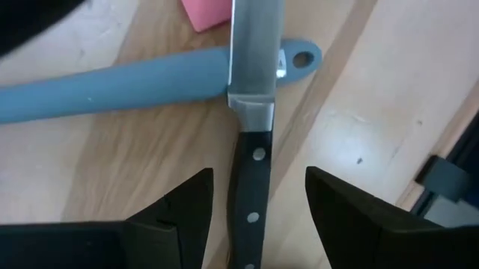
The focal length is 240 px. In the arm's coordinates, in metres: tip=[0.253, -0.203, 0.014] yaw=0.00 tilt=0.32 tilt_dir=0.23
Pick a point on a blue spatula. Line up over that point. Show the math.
Blue spatula: at (112, 85)
Spot straight below the gripper: (258, 174)
Error right in the picture: about -0.059 m
Error up in the picture: about 0.042 m
Picture right, in the arm's axes = (cos(yaw), sin(yaw)) = (cos(0.00), sin(0.00)) = (1.000, 0.000)
Picture up, in the arm's axes = (-sin(yaw), cos(yaw)) = (0.000, 1.000)
Move = error right * picture right + error up * picture up = -0.059 * (1.000, 0.000) + 0.042 * (0.000, 1.000) = (-0.059, 0.042) m
New position = tip + move = (0.253, -0.203) + (-0.059, 0.042) = (0.194, -0.161) m
Length of the move = sqrt((-0.059)^2 + 0.042^2) = 0.072 m
Lined up before the move (within 0.02 m)? 0.072 >= 0.02, so no
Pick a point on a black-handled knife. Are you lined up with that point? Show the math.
Black-handled knife: at (251, 186)
Spot straight below the gripper: (258, 174)
Error right in the picture: about -0.004 m
Error up in the picture: about -0.006 m
Picture right, in the arm's axes = (cos(yaw), sin(yaw)) = (cos(0.00), sin(0.00)) = (1.000, 0.000)
Picture up, in the arm's axes = (-sin(yaw), cos(yaw)) = (0.000, 1.000)
Move = error right * picture right + error up * picture up = -0.004 * (1.000, 0.000) + (-0.006) * (0.000, 1.000) = (-0.004, -0.006) m
New position = tip + move = (0.253, -0.203) + (-0.004, -0.006) = (0.249, -0.209) m
Length of the move = sqrt((-0.004)^2 + (-0.006)^2) = 0.007 m
Lined up (within 0.02 m)? 0.007 < 0.02, so yes
